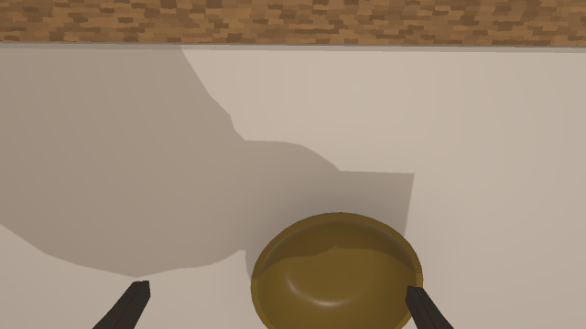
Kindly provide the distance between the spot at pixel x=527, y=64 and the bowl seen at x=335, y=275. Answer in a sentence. As the crow flies, the spot at pixel x=527, y=64 to the bowl seen at x=335, y=275 is 0.130 m.
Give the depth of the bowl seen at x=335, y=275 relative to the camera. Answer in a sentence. The distance between the lens and the bowl seen at x=335, y=275 is 0.186 m.
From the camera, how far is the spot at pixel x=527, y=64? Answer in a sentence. Looking through the camera, the spot at pixel x=527, y=64 is about 0.154 m away.
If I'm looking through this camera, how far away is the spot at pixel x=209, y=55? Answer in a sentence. The z-distance from the camera to the spot at pixel x=209, y=55 is 0.153 m.
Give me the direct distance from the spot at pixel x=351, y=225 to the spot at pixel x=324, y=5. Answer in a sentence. The spot at pixel x=324, y=5 lies at a distance from the spot at pixel x=351, y=225 of about 0.638 m.
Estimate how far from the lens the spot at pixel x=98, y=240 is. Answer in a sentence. The depth at the spot at pixel x=98, y=240 is 0.184 m.
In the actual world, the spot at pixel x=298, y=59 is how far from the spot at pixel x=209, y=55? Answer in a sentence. In the real scene, the spot at pixel x=298, y=59 and the spot at pixel x=209, y=55 are separated by 0.037 m, point to point.
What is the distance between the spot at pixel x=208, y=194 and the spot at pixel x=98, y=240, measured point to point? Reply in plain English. Straight-line distance, the spot at pixel x=208, y=194 to the spot at pixel x=98, y=240: 0.063 m.
